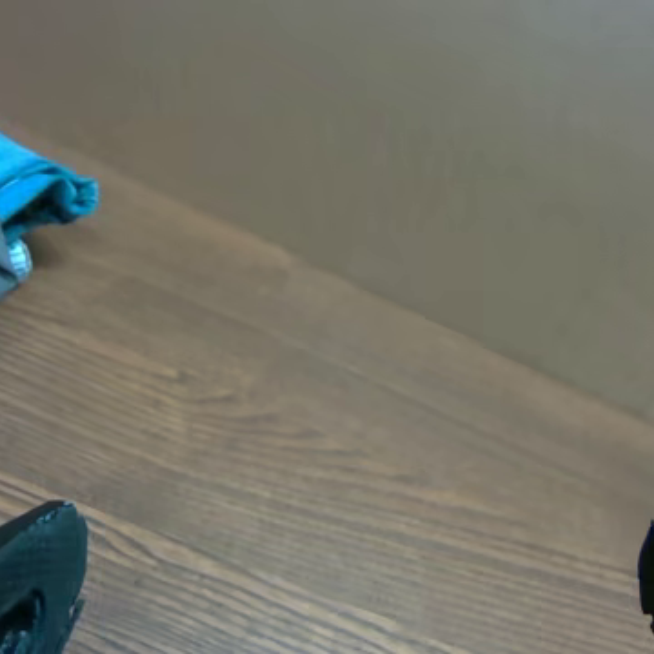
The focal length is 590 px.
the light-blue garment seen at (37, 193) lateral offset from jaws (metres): left 0.199
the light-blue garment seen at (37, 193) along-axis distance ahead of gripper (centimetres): 27.8
